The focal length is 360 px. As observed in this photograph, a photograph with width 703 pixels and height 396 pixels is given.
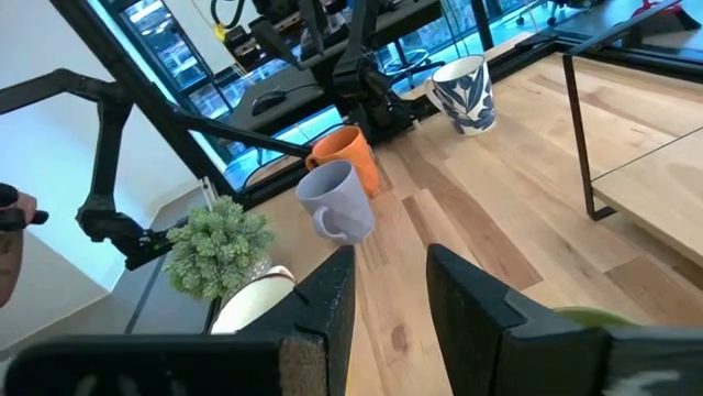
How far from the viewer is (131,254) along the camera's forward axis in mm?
772

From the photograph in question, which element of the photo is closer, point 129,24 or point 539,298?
point 539,298

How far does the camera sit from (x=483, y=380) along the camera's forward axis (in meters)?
0.067

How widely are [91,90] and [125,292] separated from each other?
97.19 inches

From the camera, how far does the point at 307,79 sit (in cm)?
111.4

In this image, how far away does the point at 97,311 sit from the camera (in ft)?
8.290

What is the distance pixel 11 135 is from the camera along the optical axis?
243.3cm

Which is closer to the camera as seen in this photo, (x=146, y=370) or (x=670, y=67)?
(x=146, y=370)

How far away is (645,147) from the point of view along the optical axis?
40.9cm

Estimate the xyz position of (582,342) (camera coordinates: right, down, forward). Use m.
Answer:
(0.027, 0.017, 0.042)

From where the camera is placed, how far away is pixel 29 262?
2.396 metres

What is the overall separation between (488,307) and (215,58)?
332.2 centimetres

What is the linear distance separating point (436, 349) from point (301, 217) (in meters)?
0.367

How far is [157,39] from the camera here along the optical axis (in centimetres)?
287.9

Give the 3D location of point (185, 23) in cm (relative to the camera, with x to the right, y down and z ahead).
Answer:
(-135.9, -136.9, 275.8)

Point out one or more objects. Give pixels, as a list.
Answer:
- olive green mug (593, 319)

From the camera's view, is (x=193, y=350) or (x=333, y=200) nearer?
(x=193, y=350)

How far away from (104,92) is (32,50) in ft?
9.154
